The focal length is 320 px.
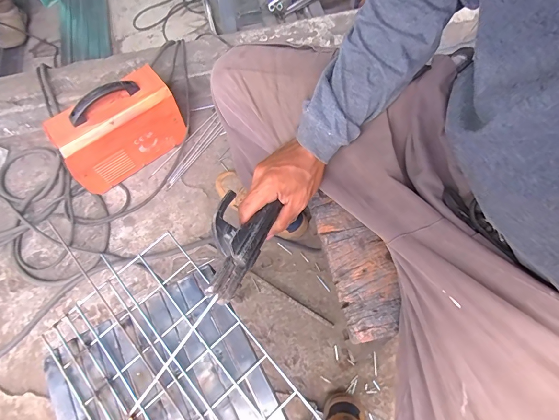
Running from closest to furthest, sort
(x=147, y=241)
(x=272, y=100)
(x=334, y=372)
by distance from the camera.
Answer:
(x=272, y=100) → (x=334, y=372) → (x=147, y=241)

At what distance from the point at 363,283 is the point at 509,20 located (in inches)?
12.52

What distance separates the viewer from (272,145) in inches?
19.04

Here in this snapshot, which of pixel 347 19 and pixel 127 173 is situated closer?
pixel 127 173

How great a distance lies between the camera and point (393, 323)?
43.0 centimetres

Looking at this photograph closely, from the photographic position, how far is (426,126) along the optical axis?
1.272 feet

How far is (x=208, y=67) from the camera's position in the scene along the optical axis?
0.990 m

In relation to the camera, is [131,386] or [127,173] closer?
[131,386]

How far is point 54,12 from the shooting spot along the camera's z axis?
1.575m

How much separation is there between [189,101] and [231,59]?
606mm

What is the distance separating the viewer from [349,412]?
0.675 metres

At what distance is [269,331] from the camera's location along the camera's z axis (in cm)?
80.7

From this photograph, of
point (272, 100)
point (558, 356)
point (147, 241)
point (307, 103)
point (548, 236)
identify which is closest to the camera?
point (548, 236)

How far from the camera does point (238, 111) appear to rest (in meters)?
0.483

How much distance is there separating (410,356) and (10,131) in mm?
1231

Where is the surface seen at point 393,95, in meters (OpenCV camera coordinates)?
(0.132, -0.134, 0.387)

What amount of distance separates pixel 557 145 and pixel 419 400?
0.874 feet

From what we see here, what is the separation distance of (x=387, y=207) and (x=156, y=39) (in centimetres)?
163.8

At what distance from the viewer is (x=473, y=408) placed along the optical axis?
0.999 ft

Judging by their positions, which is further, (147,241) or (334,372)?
(147,241)

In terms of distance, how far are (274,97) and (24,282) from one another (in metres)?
0.868

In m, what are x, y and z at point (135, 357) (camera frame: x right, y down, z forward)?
(-0.191, 0.195, 0.417)

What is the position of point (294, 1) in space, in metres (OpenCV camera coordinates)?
(0.056, -0.825, 1.291)
